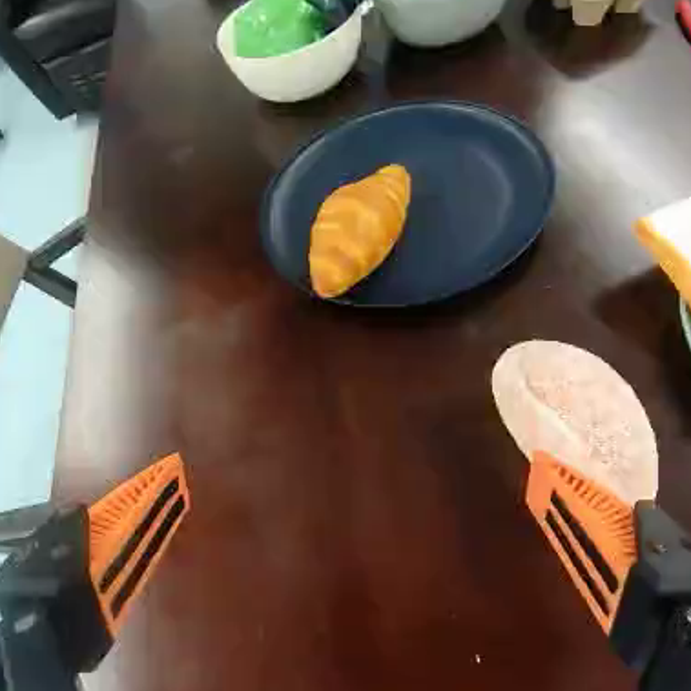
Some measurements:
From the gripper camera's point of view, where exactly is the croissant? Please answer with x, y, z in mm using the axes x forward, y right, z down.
(328, 1, -115)
